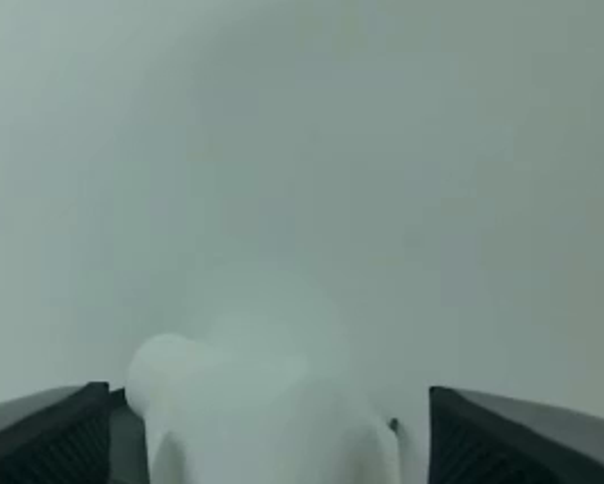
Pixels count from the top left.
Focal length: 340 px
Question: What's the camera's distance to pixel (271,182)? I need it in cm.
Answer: 18.8 cm.

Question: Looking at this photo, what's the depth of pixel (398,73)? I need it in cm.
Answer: 16.7 cm.

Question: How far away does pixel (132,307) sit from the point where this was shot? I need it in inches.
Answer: 8.6 in.

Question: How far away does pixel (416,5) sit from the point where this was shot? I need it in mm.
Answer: 165 mm.

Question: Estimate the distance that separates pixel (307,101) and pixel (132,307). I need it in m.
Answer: 0.177 m.

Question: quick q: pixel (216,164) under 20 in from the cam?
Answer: Yes.

